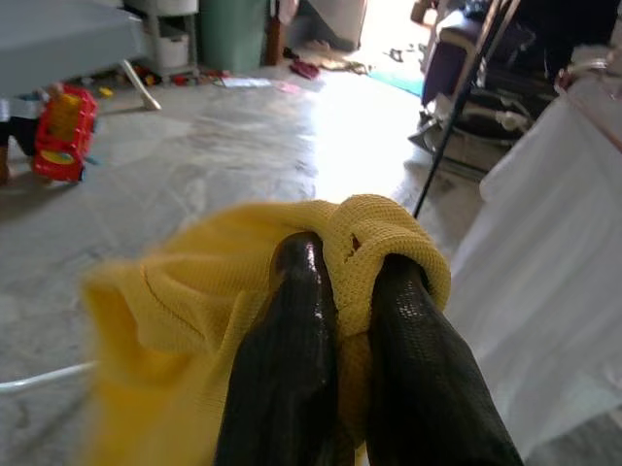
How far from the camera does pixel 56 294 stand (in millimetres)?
993

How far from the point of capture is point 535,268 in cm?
74.5

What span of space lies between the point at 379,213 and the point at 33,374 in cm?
104.3

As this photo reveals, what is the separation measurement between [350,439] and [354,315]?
0.020 m

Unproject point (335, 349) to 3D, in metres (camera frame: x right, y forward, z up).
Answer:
(0.004, 0.060, -0.018)

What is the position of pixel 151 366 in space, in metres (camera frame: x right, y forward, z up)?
(-0.052, 0.129, -0.044)

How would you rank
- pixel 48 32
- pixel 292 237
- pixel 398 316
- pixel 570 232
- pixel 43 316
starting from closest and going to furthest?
pixel 398 316, pixel 292 237, pixel 48 32, pixel 570 232, pixel 43 316

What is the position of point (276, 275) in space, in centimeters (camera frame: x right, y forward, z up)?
(-0.6, 7.3, -0.8)

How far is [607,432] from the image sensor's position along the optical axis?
95.8 centimetres

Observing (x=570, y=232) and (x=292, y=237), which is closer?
(x=292, y=237)

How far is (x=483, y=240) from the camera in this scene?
0.892 metres

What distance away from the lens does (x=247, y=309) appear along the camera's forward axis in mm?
97

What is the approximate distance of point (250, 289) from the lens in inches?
4.01

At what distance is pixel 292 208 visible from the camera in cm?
10.3

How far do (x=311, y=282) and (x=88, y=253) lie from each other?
1207 mm

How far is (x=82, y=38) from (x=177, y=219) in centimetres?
86.7

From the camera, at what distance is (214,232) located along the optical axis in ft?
0.408

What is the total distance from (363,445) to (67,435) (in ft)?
3.208

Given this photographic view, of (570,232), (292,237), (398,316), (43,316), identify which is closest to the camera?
(398,316)

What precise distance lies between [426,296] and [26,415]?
1.036 metres

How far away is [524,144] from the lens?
2.689ft

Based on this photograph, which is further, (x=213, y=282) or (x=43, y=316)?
(x=43, y=316)
